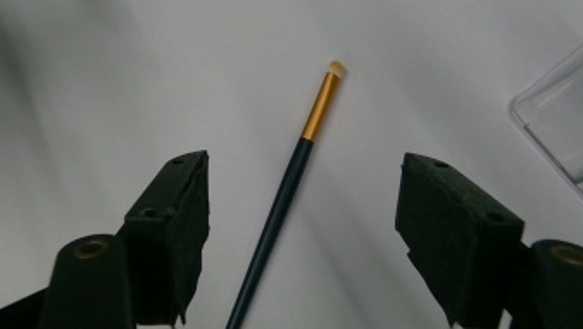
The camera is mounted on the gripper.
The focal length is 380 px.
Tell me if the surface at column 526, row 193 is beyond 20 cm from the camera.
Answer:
no
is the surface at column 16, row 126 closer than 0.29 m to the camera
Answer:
yes
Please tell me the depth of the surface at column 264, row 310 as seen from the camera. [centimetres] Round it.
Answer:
17 cm
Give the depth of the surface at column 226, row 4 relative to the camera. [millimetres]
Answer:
209 mm
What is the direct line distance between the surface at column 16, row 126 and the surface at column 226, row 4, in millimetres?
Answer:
138 mm
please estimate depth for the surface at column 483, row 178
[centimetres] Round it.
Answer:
17 cm
